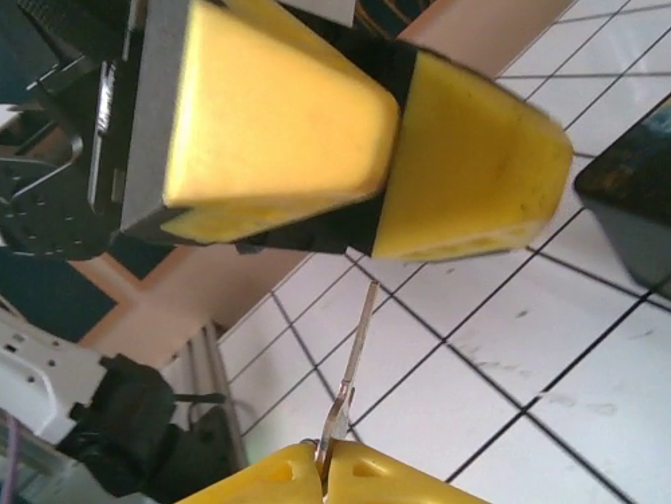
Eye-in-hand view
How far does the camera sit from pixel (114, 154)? 5.6 in.
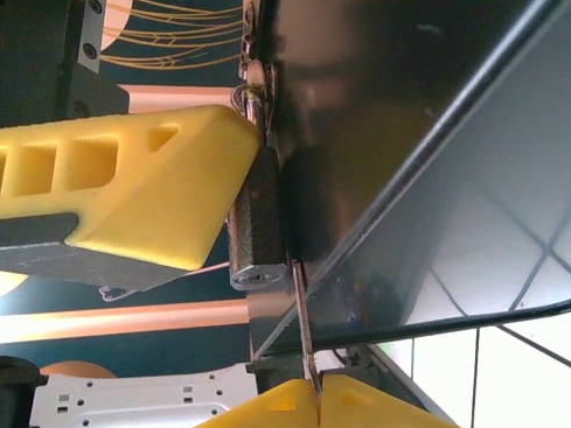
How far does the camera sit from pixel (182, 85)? 28.7 in.
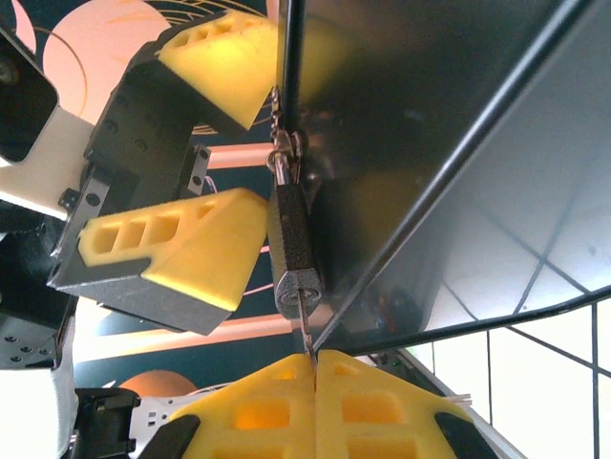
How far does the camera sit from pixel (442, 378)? 16.1 in.
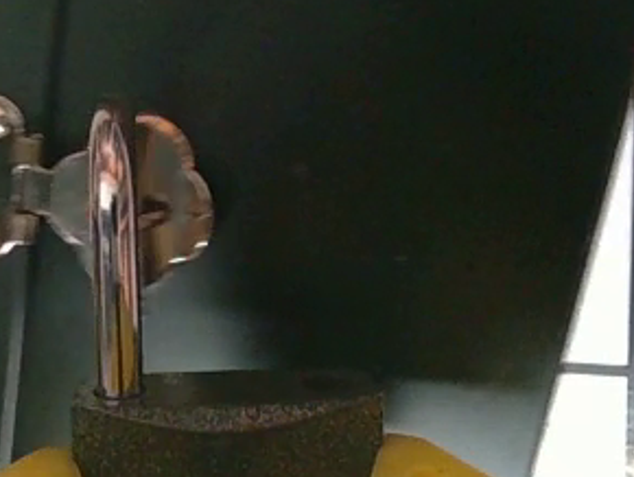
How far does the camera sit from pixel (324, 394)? 3.5 in.
